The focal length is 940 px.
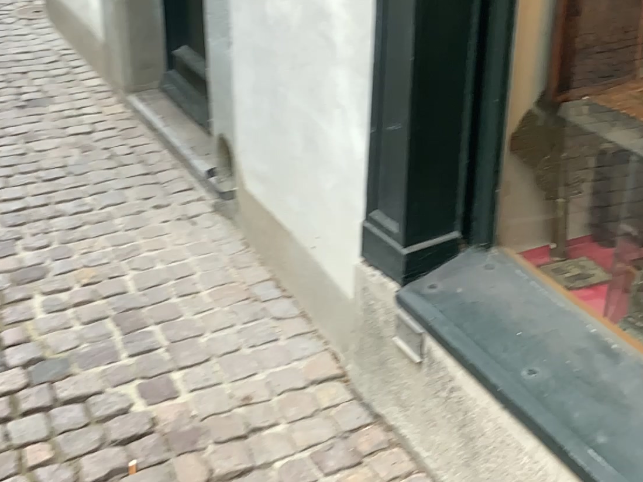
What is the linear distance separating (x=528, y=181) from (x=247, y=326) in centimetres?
94

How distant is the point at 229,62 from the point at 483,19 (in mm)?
1437

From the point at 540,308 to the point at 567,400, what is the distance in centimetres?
28

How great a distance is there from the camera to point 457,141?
78.2 inches

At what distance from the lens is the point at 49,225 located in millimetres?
3214

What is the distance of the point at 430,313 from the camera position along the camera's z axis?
1.98 metres

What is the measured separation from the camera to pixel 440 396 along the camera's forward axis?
78.7 inches

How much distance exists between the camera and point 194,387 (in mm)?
2380

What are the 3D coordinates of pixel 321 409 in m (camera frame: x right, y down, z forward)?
(0.00, 0.41, 2.29)

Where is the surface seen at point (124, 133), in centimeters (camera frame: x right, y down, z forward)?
(-82, -45, 394)

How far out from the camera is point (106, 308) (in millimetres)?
2725

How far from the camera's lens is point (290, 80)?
2.55 m

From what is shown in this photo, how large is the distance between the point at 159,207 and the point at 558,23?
5.87 ft

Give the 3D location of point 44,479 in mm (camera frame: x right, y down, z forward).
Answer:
(-605, 524, 2104)

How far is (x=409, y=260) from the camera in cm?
209

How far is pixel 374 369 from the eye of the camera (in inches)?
89.5
